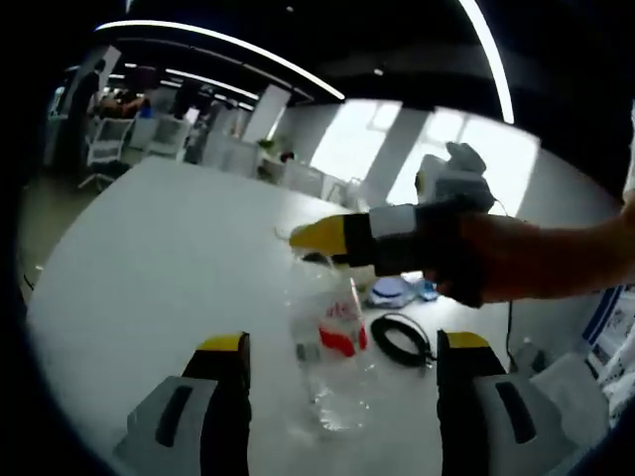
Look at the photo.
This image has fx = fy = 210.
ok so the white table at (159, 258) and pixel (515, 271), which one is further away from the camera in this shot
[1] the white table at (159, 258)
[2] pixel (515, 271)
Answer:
1
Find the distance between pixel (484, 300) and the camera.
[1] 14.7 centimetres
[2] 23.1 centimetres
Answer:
1
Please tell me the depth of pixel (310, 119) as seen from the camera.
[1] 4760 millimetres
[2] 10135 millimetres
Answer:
1
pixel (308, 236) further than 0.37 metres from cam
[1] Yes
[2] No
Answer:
2
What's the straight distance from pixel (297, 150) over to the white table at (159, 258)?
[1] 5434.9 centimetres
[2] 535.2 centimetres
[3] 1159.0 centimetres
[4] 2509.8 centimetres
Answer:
2
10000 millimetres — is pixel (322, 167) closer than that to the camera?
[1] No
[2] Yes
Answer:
2
